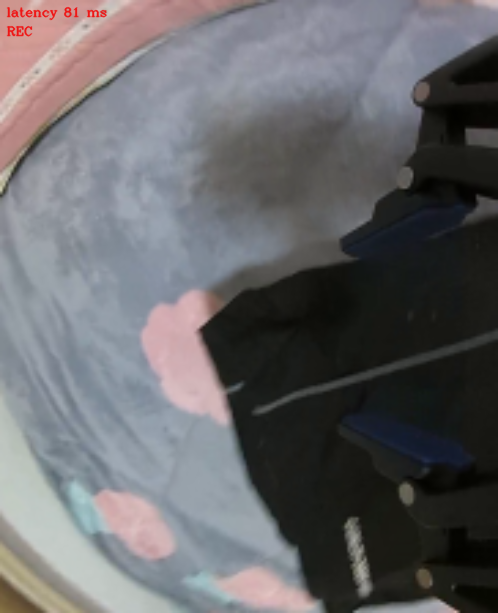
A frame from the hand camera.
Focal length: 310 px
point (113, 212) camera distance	12.3 in
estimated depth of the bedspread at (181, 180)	11.0 in
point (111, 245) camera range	12.8 in
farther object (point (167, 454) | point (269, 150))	point (167, 454)
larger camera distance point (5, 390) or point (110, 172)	point (5, 390)
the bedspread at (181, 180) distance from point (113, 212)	3.6 in
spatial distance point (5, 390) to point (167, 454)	13.5 in
